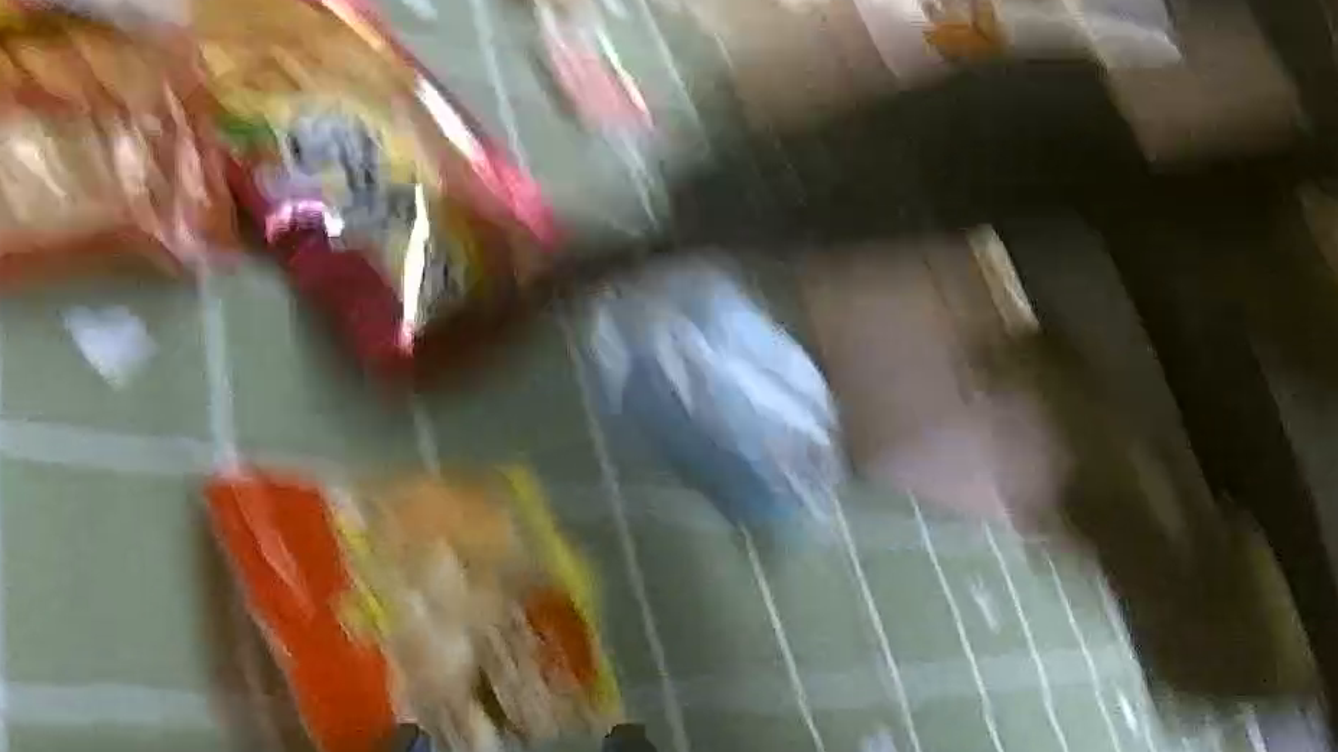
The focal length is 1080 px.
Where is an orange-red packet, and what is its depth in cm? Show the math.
Pixel: (438, 602)
Opposite edges: (386, 480), (446, 749)
Size in pixels = √((446 − 386)² + (749 − 480)²) = 276 px
Actual size ≈ 5.5 cm
Distance from the camera = focal length × actual size / size in pixels = 1080 × 5.5 / 276 = 21.5 cm
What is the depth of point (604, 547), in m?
0.252
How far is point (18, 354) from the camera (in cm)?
18.5
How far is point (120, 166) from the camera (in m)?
0.200
